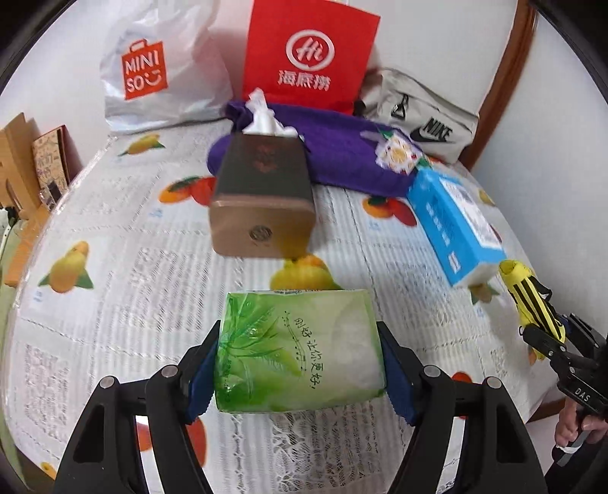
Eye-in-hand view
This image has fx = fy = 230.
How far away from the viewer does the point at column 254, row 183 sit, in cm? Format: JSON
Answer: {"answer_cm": 16.8}
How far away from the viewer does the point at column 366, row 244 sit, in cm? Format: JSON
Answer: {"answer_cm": 24.2}
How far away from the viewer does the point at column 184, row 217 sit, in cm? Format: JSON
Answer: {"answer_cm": 21.4}
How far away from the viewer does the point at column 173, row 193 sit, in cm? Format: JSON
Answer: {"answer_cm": 23.1}
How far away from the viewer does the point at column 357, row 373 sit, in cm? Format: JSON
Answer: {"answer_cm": 8.7}
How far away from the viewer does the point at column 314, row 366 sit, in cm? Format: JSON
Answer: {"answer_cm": 8.8}
